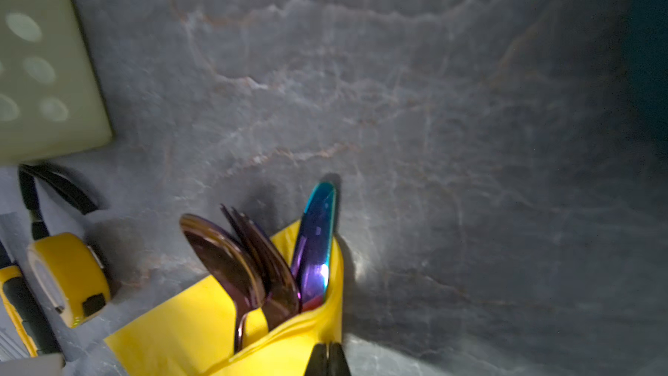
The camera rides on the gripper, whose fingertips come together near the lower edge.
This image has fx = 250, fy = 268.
To grasp the tape measure near (66,265), the jaws have to slide left.
Along the tool axis, the tape measure near (66,265) sits beyond the tool tip by 69 mm.
